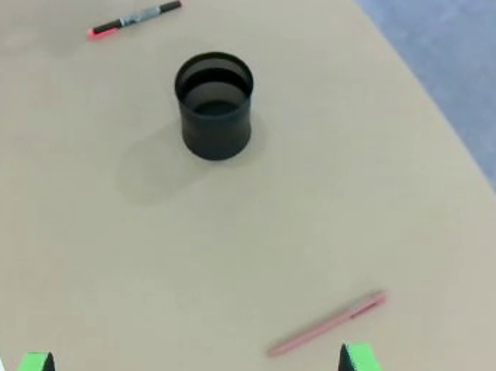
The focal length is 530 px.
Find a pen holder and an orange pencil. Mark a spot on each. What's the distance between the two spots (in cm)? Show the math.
Pen holder: pixel (213, 87), depth: about 59.5 cm
Orange pencil: pixel (373, 299), depth: about 52.8 cm
Gap across the image: about 29.0 cm
Depth gap = 59.5 - 52.8 = 6.7 cm
Straight-line distance = sqrt(gap across the image^2 + depth gap^2) = sqrt(29.0^2 + 6.7^2) = 29.8 cm
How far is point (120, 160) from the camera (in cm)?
61.5
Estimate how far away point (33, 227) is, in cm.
59.4
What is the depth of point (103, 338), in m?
0.54
